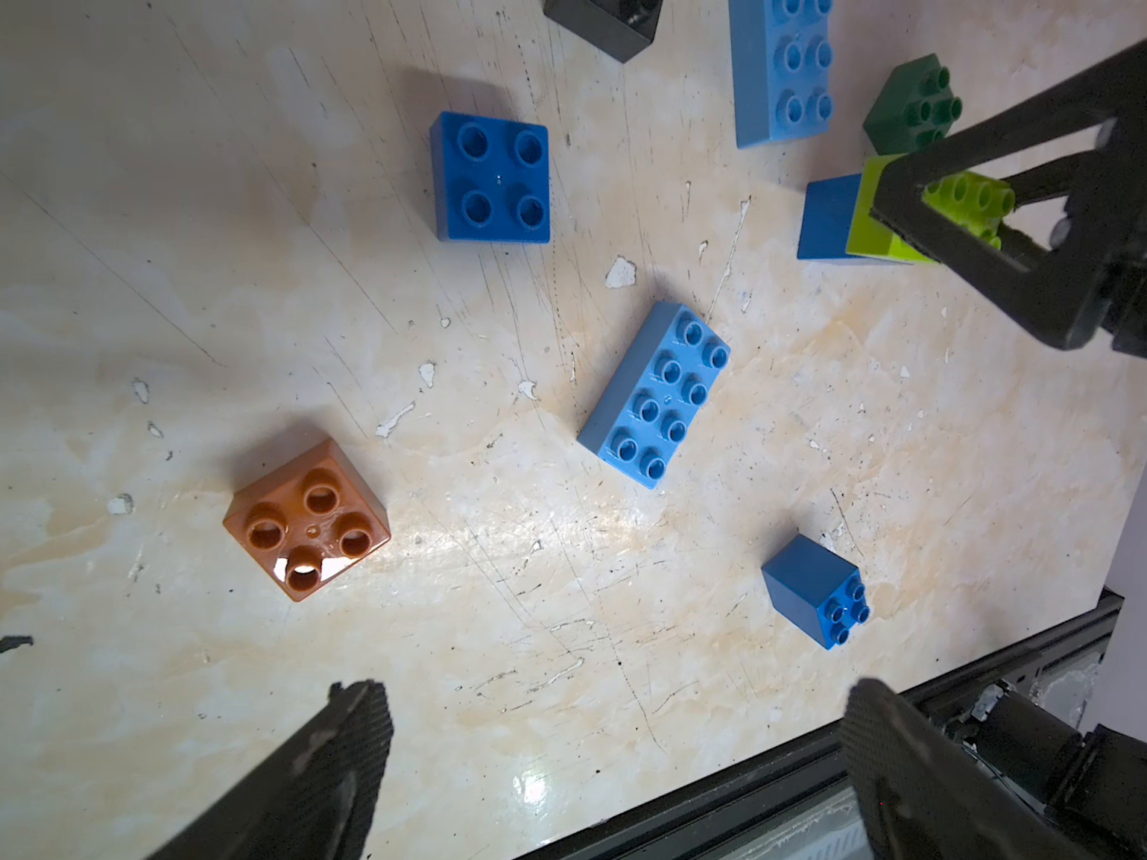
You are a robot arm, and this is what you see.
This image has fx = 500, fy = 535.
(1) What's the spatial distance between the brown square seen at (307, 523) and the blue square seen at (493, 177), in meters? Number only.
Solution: 0.108
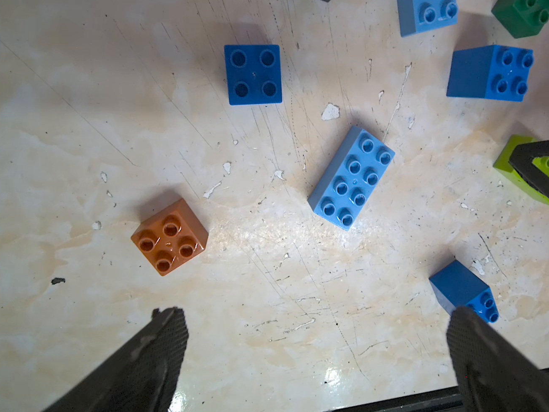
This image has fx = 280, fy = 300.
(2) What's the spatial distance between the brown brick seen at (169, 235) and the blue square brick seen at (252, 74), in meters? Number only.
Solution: 0.103
